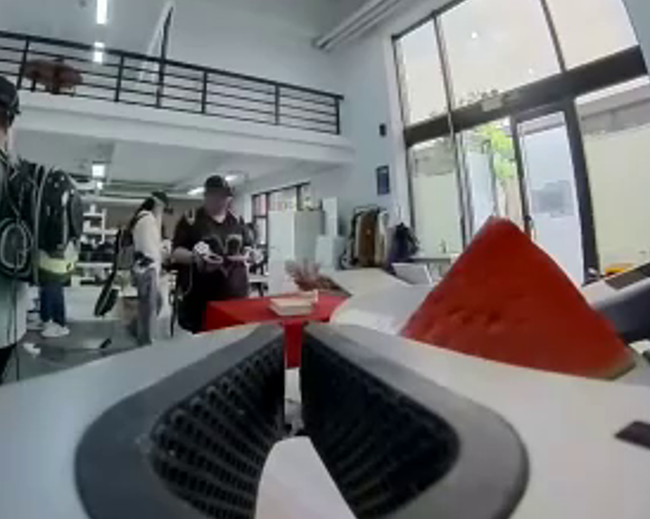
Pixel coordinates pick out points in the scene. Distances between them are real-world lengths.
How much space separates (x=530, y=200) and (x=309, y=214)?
3.75 meters

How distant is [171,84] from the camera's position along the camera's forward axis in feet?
14.93

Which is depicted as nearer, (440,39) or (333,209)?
(440,39)

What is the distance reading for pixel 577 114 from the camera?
11.338ft

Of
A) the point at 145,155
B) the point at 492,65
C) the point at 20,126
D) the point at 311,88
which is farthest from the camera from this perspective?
the point at 311,88

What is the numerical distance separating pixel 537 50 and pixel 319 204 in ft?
14.04

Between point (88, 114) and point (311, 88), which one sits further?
point (311, 88)

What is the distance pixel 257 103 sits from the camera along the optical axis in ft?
17.35

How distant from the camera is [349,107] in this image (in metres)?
5.97

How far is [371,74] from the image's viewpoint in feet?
18.04

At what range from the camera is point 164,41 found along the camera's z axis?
177.80 inches

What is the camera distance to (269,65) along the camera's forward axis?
549.0cm

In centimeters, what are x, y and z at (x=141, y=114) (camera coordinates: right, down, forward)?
(-242.0, -179.3, 405.2)

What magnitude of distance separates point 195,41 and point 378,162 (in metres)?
3.63

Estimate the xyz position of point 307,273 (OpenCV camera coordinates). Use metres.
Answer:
(-0.094, 0.079, 1.983)

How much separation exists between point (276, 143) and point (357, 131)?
1.51 m

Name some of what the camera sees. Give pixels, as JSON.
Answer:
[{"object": "watermelon", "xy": [518, 304]}]

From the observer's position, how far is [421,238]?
5.42m
